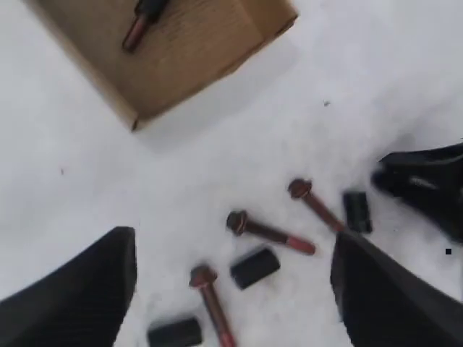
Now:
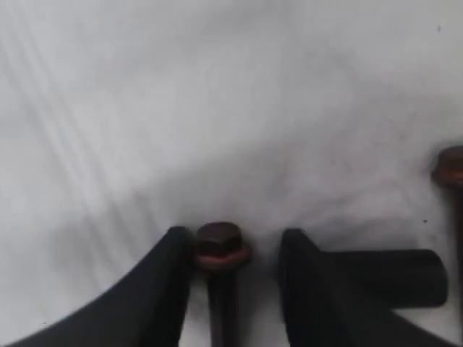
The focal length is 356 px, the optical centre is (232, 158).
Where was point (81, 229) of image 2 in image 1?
out of view
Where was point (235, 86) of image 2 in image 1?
hidden
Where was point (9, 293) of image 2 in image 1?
out of view
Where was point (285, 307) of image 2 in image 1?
on the gripper
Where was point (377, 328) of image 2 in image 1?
on the gripper
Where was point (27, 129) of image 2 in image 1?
out of view
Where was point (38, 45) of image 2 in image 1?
out of view
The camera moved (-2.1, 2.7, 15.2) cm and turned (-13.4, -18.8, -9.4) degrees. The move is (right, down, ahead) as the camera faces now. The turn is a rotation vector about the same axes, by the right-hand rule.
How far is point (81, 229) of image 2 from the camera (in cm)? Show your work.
Same point in image 1: out of view, so can't triangulate
Estimated depth ≈ 11.8 cm
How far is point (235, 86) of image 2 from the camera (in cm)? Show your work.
Same point in image 1: hidden, so can't triangulate
Estimated depth ≈ 10.9 cm
